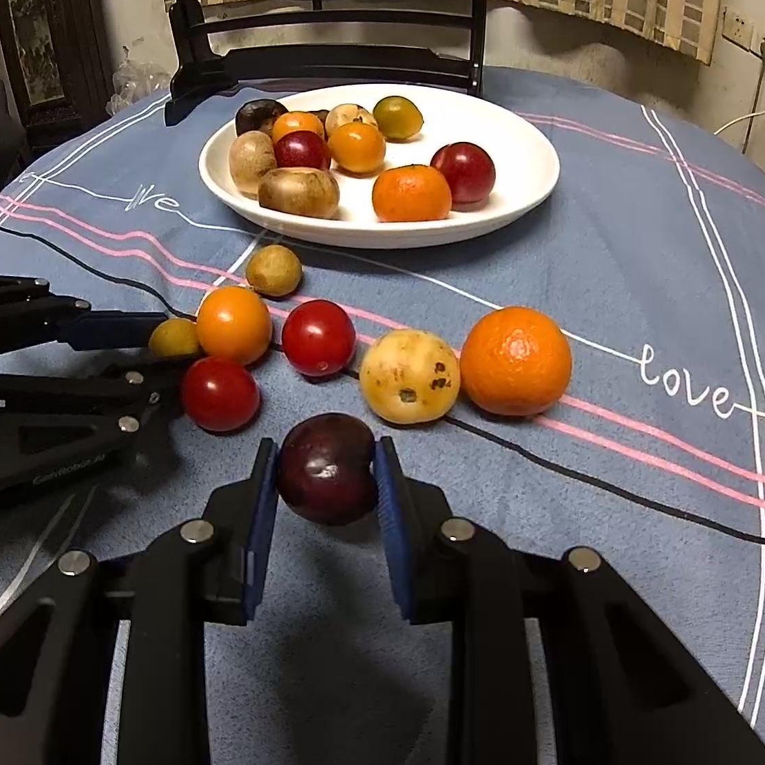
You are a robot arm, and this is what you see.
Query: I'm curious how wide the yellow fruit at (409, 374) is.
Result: 37 mm
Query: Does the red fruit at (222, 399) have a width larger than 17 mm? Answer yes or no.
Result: Yes
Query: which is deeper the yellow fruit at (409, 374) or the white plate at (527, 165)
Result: The white plate
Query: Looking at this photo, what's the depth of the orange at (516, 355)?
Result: 140 mm
